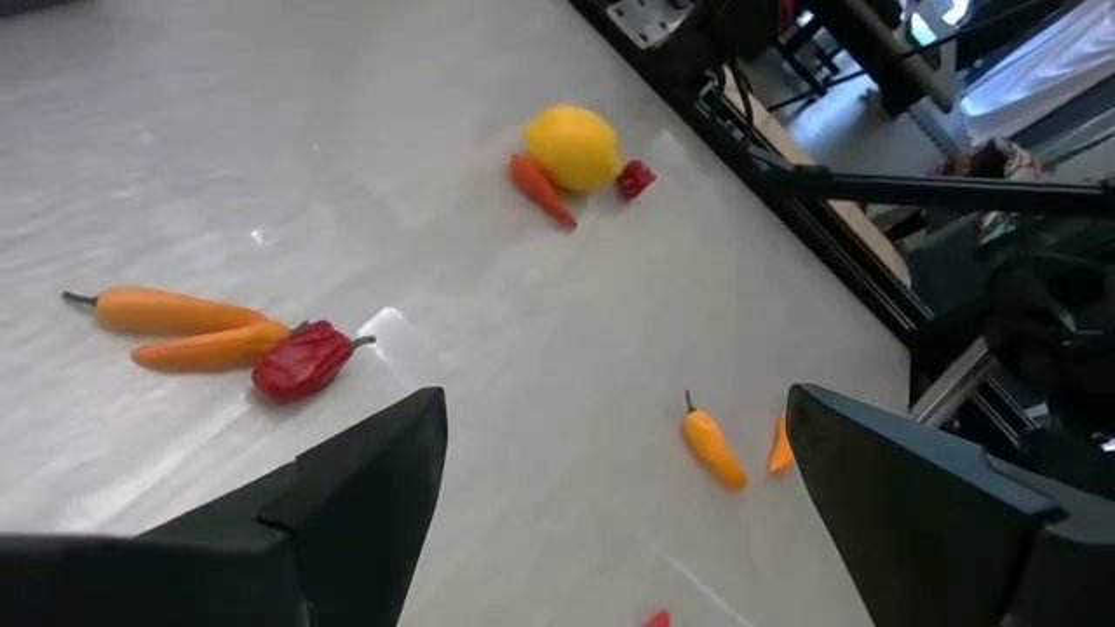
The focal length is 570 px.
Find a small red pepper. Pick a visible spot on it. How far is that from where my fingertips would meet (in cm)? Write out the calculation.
Where the fingertips would meet: at (614, 417), depth ≈ 11.0 cm
Small red pepper: at (300, 366), depth ≈ 21.5 cm
Ahead = object depth − fingertip depth = 21.5 − 11.0 = 10.5 cm
Right of the fingertips ≈ -11.0 cm
Down from the fingertips ≈ -0.1 cm
Total distance = √(ahead² + right² + down²) = √(10.5² + (-11.0)² + (-0.1)²) = 15.2 cm
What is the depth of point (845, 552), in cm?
8.8
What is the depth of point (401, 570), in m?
0.09
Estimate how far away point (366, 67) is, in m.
0.34
